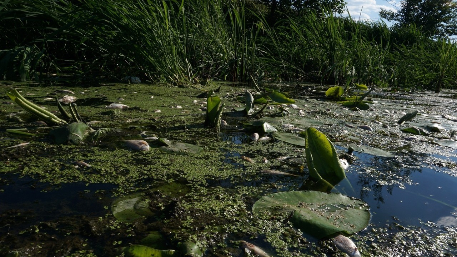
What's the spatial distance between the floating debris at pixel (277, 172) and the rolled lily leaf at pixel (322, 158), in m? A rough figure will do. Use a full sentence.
The floating debris at pixel (277, 172) and the rolled lily leaf at pixel (322, 158) sit about 0.12 m from each other.
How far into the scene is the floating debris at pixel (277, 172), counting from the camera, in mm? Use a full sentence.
The camera sees the floating debris at pixel (277, 172) at a depth of 1061 mm.
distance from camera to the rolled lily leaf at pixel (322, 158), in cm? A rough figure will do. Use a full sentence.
The rolled lily leaf at pixel (322, 158) has a depth from the camera of 103 cm.
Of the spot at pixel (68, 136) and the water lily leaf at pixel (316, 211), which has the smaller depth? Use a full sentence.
The spot at pixel (68, 136) and the water lily leaf at pixel (316, 211) differ in depth, and the closer of them is the water lily leaf at pixel (316, 211).
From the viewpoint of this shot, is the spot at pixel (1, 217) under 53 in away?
Yep.
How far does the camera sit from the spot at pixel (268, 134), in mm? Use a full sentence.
The z-distance from the camera to the spot at pixel (268, 134) is 1428 mm.
